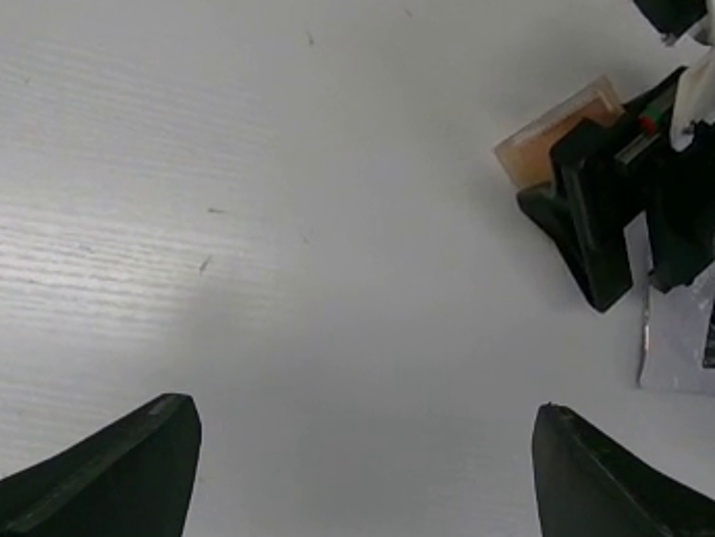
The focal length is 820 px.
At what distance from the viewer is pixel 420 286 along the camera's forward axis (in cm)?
41.2

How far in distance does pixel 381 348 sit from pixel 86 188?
15.8 cm

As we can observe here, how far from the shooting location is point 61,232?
1.253 feet

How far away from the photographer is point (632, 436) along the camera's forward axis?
16.92 inches

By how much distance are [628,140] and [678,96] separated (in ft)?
0.078

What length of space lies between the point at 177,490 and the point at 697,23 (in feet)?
0.736

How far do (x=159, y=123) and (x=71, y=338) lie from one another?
10.8 centimetres

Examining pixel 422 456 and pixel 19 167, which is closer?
pixel 19 167

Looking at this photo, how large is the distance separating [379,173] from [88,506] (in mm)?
323

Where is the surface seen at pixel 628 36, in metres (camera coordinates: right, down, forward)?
(0.146, -0.124, 0.440)

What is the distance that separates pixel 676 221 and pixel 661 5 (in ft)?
0.294

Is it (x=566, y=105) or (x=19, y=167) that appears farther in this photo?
(x=566, y=105)

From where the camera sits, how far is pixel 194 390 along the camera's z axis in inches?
15.32

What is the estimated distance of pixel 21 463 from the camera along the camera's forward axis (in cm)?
37.3

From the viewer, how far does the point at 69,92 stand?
386 mm

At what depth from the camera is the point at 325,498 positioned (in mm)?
398

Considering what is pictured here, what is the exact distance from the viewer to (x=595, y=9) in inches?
17.19

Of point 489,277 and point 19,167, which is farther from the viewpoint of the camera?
point 489,277

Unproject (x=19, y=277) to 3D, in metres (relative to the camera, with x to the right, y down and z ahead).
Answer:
(-0.153, 0.005, 0.378)

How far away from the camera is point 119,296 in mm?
385

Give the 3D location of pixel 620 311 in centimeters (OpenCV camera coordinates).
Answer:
(14.1, 2.3, 43.1)
